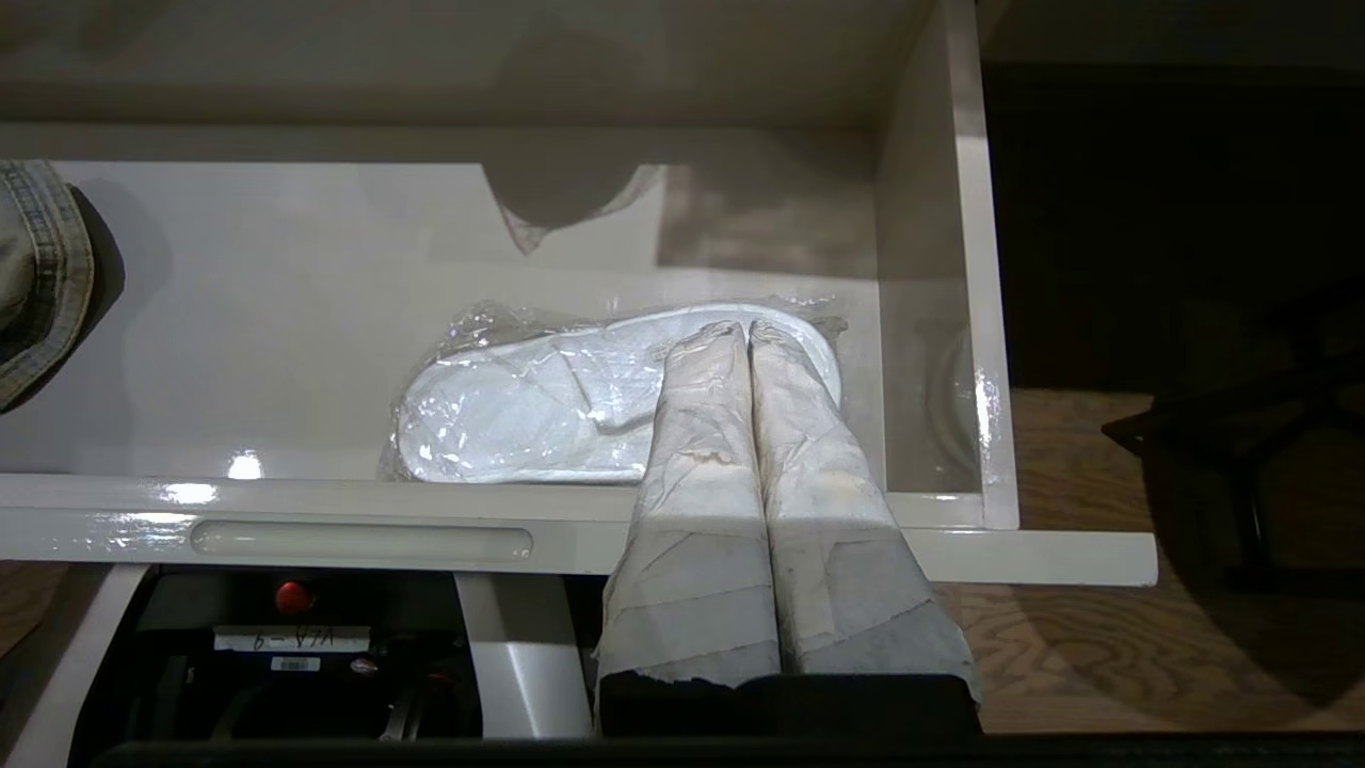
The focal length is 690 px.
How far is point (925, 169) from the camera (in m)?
0.342
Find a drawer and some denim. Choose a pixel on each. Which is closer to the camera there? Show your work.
Drawer: pixel (594, 161), depth ≈ 46.1 cm
Denim: pixel (45, 241), depth ≈ 39.6 cm
Comparison: 39.6 < 46.1
Answer: denim
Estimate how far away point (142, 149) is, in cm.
46.1
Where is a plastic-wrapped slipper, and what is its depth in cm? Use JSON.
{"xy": [528, 412], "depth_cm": 38.7}
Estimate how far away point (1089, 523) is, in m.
0.747
